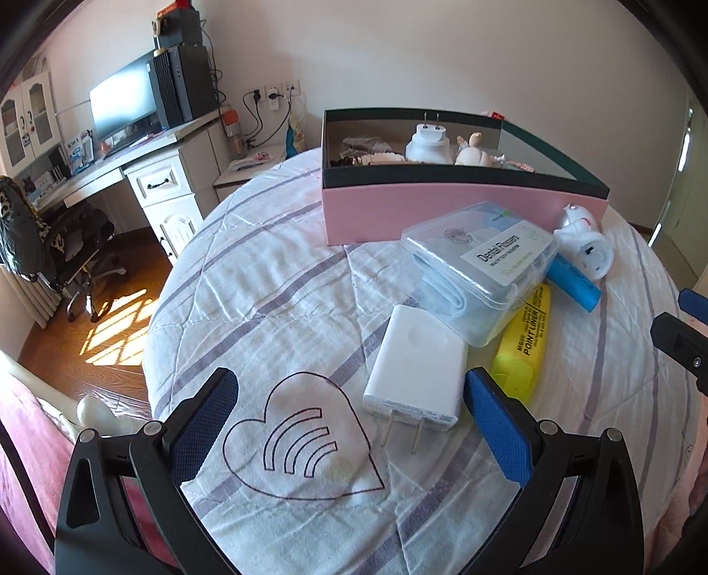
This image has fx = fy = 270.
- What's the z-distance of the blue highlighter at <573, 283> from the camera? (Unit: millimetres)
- 127 mm
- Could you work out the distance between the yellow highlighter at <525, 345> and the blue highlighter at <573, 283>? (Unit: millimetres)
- 66 mm
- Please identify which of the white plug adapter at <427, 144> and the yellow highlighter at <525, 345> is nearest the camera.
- the yellow highlighter
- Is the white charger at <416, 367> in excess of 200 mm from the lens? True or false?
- false
